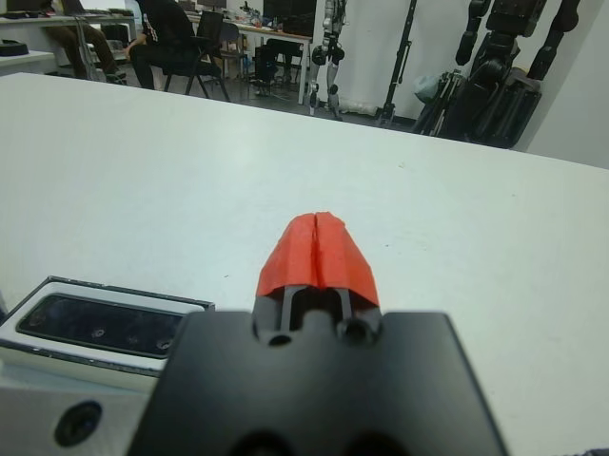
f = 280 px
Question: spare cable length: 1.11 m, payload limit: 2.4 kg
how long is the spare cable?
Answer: 1.11 m

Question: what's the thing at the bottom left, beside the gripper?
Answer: a pale device with a dark glossy panel

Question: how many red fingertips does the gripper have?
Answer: two

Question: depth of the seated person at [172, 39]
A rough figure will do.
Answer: 200 cm

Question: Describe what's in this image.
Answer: A dark gripper with red-covered fingertips reaches over an empty white tabletop, with people sitting at desks and robotic equipment in the background.

